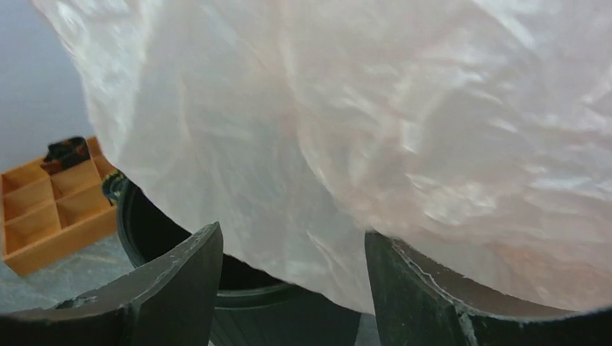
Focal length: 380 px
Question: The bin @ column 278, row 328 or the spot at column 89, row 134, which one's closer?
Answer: The bin @ column 278, row 328.

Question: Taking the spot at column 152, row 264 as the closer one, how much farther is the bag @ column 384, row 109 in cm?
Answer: ~3.3 centimeters.

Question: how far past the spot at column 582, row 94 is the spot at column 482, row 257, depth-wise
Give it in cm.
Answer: ~2.2 centimeters.

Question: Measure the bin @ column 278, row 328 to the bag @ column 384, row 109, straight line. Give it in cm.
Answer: ~22.6 centimeters.

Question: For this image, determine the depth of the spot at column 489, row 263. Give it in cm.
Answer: ~13.5 centimeters.

